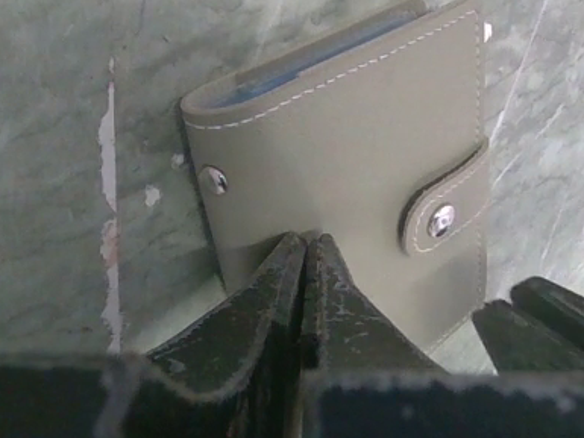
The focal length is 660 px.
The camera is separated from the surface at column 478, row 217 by 0.186 metres.
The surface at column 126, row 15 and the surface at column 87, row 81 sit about 0.014 metres from each other.
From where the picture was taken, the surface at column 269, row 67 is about 0.138 metres away.
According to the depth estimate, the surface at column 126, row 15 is 0.116 metres from the camera.
